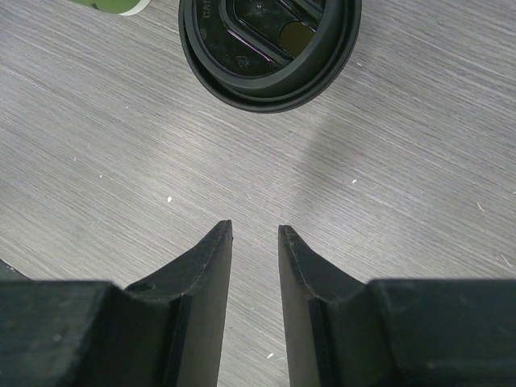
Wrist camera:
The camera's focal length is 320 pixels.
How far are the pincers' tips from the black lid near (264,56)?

8.0 centimeters

